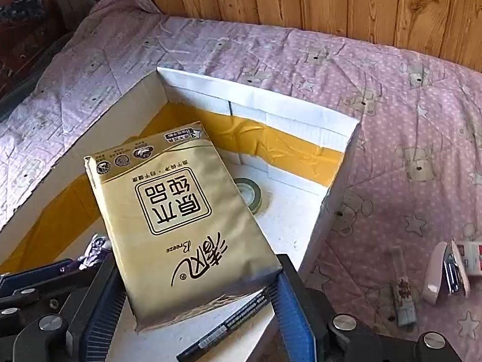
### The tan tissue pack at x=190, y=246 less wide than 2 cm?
No.

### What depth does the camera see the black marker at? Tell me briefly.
25.3 cm from the camera.

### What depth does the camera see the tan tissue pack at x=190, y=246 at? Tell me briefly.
Around 10.5 cm.

